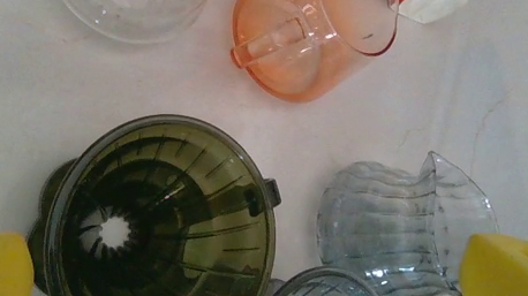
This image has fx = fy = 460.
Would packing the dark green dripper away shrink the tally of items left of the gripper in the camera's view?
yes
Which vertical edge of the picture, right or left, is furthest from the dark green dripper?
right
